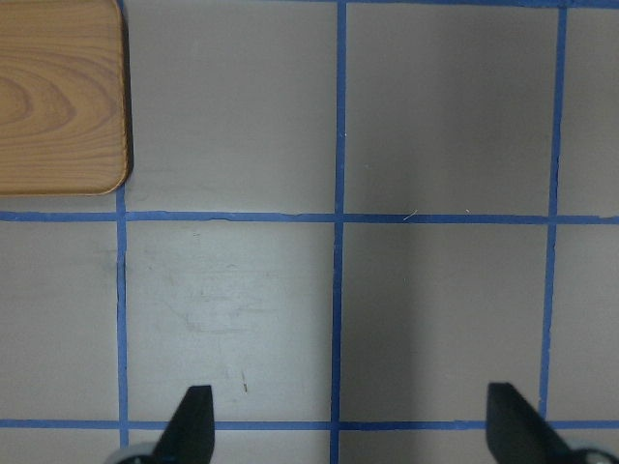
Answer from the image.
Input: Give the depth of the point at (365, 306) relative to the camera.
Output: 508 mm
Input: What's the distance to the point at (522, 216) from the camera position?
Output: 505 mm
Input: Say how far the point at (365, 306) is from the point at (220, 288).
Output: 165 mm
